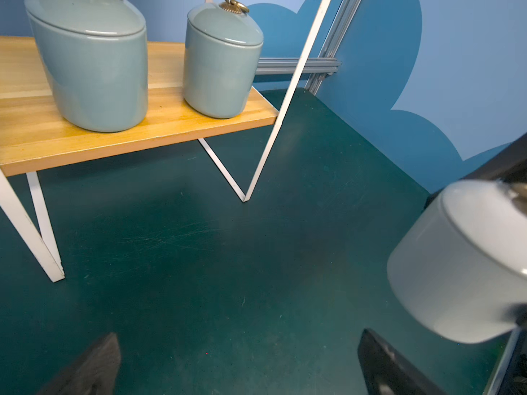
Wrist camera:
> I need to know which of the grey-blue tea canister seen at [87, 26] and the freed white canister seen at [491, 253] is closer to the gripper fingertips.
freed white canister
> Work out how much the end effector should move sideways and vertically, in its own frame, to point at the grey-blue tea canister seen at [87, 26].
96 mm left, 110 mm up
